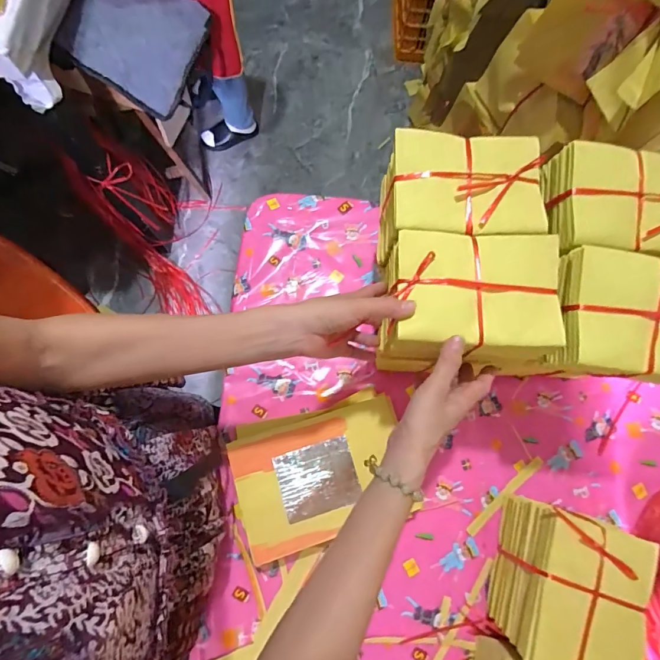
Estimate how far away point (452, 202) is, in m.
0.43
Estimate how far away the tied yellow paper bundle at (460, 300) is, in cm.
45.5
